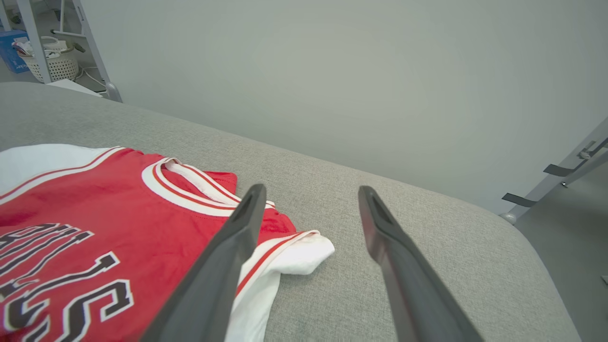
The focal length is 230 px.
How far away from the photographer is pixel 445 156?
0.492 metres

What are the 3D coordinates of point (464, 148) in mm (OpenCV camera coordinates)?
(329, -43, 469)

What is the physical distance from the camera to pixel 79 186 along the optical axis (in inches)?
8.57

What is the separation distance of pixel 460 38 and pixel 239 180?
40.7cm

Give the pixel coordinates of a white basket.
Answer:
(49, 62)

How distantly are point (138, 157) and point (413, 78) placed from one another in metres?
0.450

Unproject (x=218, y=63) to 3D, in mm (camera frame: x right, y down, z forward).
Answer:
(-199, -250, 543)

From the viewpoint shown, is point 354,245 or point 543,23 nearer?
point 354,245

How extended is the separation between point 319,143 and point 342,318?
16.86 inches

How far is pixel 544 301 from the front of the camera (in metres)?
0.252

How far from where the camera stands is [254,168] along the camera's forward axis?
33.8 centimetres

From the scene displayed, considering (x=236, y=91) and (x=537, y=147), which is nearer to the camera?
(x=537, y=147)

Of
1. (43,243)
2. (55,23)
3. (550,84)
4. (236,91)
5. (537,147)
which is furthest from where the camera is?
(55,23)

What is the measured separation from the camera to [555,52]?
0.329 meters

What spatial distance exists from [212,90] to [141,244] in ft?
1.645

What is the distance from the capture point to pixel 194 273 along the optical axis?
6.5 centimetres

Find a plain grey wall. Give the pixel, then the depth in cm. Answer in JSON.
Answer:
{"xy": [333, 71], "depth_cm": 46.5}

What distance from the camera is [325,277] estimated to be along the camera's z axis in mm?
226

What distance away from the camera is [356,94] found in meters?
0.477
